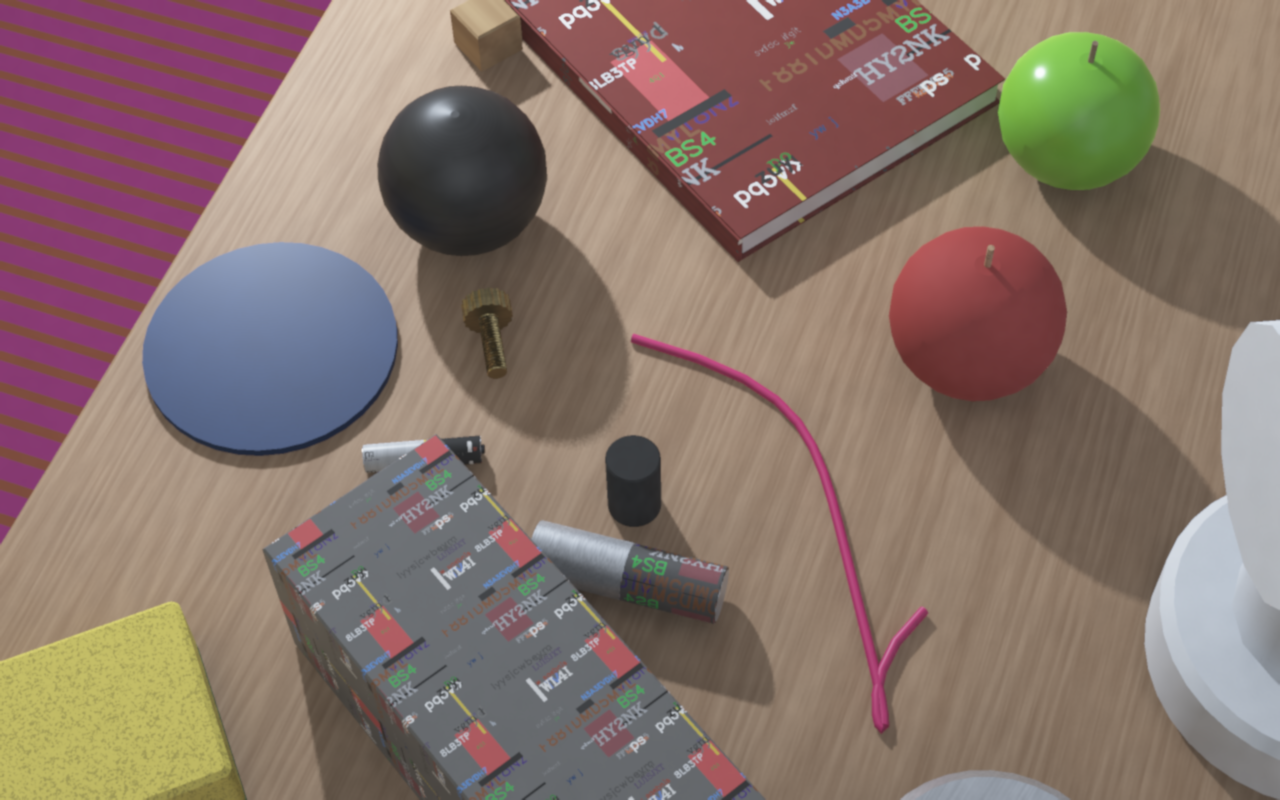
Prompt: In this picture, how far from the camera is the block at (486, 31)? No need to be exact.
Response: 863 mm from the camera.

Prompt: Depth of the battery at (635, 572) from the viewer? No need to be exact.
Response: It's roughly 721 mm from the lens.

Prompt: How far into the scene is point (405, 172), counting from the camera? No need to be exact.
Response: Somewhere near 779 mm.

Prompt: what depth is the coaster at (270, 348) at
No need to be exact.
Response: 796 mm.

